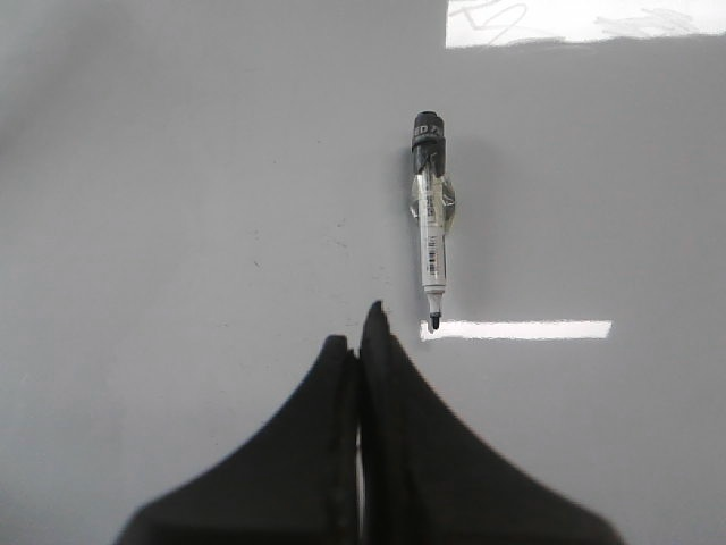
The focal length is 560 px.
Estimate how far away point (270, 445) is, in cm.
7.2
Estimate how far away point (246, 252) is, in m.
0.366
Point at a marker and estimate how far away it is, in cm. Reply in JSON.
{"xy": [431, 221], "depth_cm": 34.4}
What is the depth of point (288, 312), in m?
0.356
